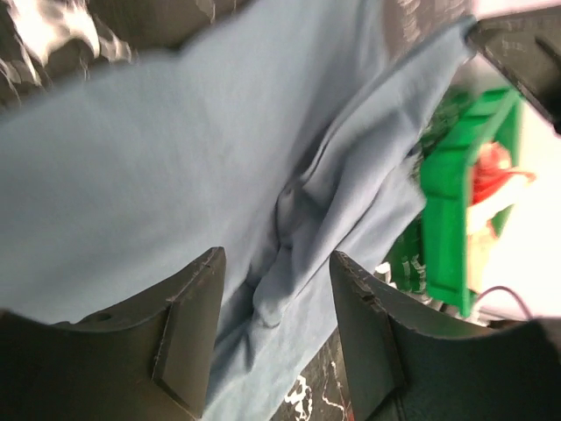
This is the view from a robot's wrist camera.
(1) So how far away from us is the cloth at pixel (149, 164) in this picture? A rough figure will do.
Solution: 16cm.
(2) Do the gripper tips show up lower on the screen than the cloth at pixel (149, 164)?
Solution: Yes.
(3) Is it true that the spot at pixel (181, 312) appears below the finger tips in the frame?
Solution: Yes.
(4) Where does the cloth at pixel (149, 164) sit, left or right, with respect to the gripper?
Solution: Left.
